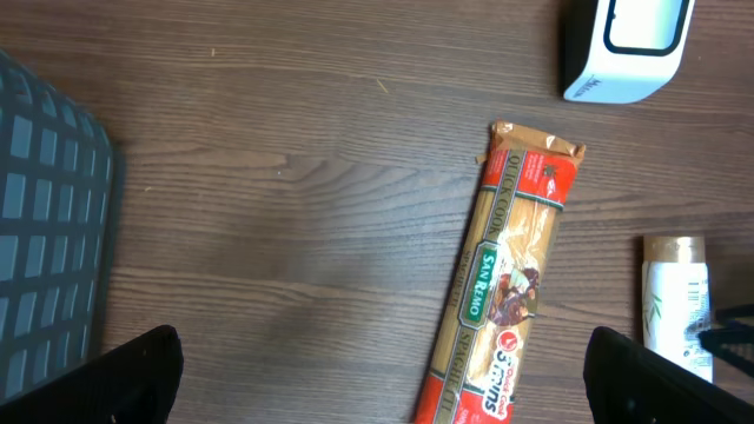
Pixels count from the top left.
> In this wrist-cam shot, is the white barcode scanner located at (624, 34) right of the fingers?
yes
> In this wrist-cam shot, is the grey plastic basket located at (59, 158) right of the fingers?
no
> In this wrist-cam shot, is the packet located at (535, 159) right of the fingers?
yes
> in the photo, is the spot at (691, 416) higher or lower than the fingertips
lower
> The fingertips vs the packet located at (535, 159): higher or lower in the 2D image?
lower
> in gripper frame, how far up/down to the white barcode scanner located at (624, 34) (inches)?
up by 2.6
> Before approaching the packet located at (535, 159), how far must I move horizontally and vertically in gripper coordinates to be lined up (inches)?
right by 5.8 / down by 1.6
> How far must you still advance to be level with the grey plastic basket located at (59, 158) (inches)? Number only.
7.5
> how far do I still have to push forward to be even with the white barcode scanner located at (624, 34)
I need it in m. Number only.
0.312
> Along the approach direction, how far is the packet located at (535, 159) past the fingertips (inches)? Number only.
10.8
